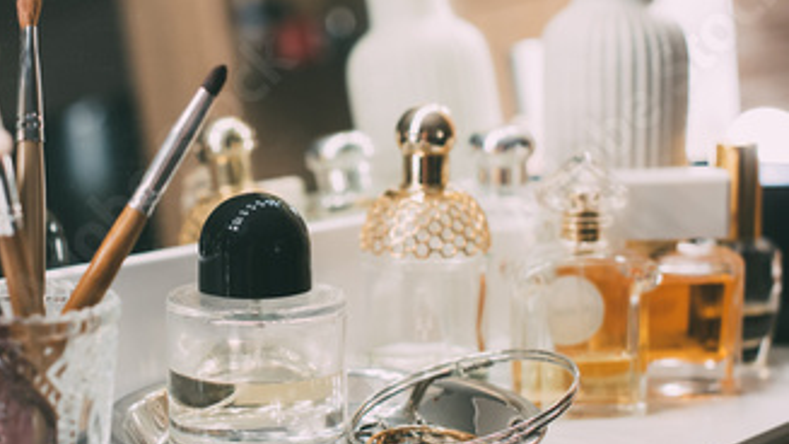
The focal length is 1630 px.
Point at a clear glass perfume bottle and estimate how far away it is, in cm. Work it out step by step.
Location: (421, 259)
Opposite edges: (408, 370), (437, 104)
Size in the image = √((437 - 408)² + (370 - 104)²) = 268 px
Physical size ≈ 12.4 cm
Distance = focal length · physical size / size in the image = 1630 · 12.4 / 268 = 75.4 cm
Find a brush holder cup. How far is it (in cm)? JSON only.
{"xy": [37, 421], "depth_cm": 57.1}
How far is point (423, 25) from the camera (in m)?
0.86
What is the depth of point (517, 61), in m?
0.97
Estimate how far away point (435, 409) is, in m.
0.69
